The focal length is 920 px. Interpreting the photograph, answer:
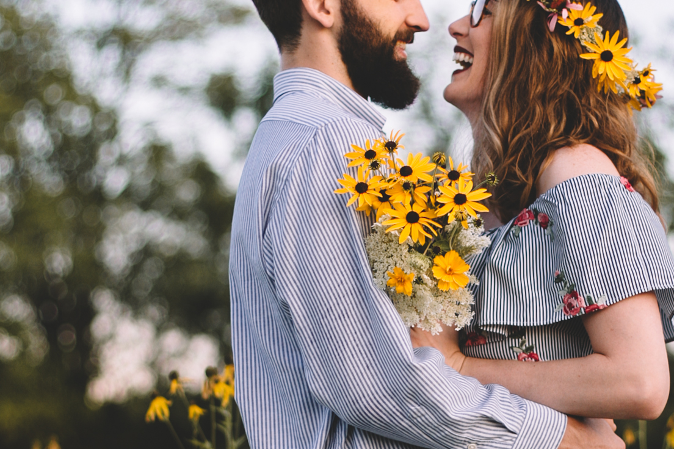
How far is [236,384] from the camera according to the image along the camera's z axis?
1.69 metres

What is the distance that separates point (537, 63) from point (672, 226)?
1433 centimetres

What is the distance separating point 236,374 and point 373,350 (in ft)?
1.08

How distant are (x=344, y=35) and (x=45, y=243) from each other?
13.1 metres

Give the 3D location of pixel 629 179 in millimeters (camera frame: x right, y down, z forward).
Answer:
(654, -101, 2045)

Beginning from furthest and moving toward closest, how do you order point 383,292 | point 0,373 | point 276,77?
point 0,373 → point 276,77 → point 383,292

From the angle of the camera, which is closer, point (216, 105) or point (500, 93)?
point (500, 93)

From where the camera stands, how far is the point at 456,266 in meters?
1.61

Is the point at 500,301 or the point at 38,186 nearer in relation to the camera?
the point at 500,301

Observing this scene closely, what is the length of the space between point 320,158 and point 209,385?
1.59 m

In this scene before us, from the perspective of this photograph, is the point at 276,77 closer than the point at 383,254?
No

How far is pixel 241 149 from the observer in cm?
1588

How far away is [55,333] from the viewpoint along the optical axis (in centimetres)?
1547

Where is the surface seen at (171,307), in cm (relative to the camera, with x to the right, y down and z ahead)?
(-274, 138, 1536)

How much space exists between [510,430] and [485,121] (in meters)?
0.82

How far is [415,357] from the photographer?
1465mm

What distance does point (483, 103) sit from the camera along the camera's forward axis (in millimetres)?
2177

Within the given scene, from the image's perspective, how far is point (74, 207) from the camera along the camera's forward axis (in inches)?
603

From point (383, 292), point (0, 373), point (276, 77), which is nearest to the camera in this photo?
point (383, 292)

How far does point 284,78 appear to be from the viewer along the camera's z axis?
1932mm

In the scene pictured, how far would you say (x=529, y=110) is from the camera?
6.70ft

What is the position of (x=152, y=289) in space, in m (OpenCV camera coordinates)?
(-3.09, 1.08, 15.49)

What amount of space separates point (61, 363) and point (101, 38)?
5.80 metres
